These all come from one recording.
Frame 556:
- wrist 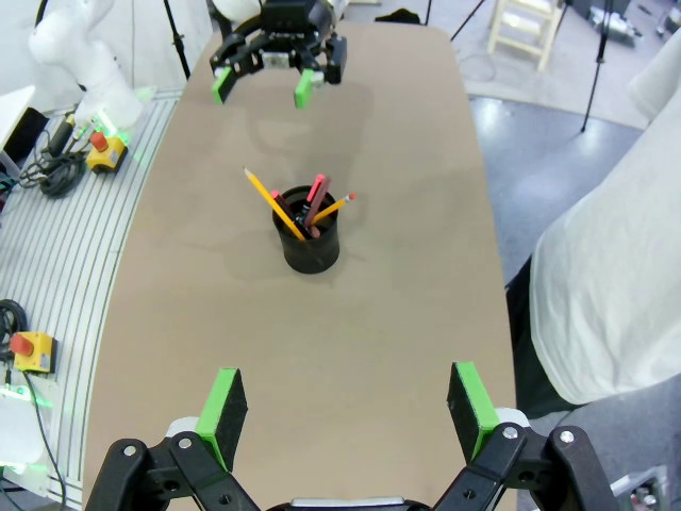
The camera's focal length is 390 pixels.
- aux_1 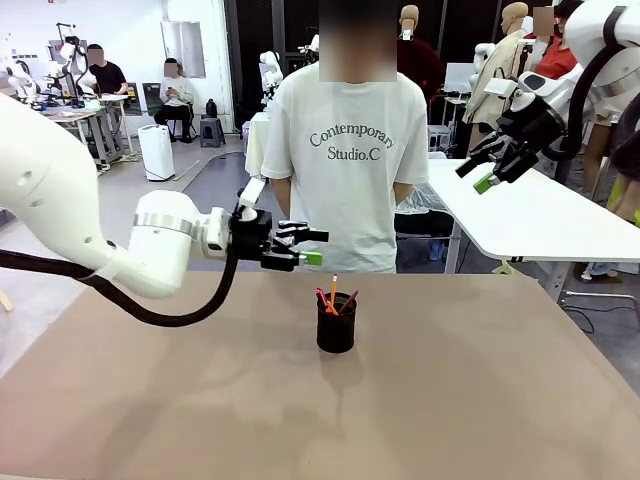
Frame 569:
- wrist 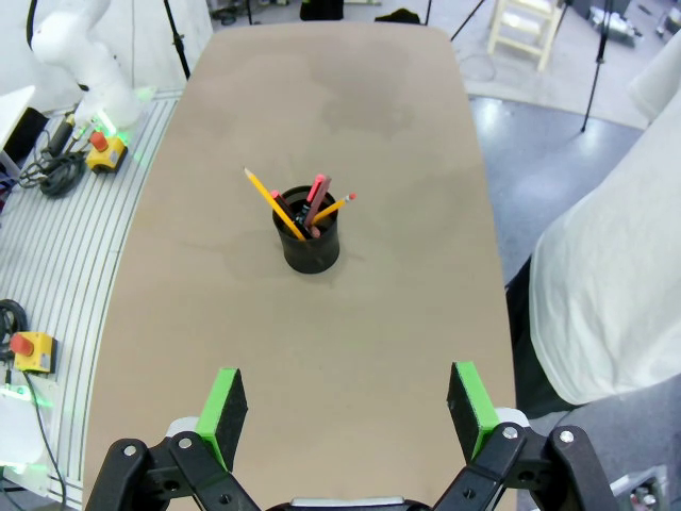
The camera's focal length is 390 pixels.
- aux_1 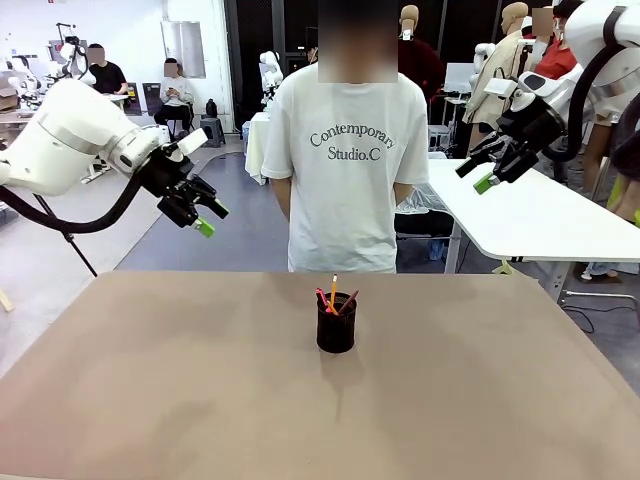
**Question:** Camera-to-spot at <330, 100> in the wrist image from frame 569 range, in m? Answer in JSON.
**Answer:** {"result_m": 0.705}

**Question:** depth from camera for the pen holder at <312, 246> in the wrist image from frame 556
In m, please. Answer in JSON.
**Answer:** {"result_m": 0.483}

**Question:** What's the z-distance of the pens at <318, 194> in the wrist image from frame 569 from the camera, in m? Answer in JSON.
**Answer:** {"result_m": 0.462}

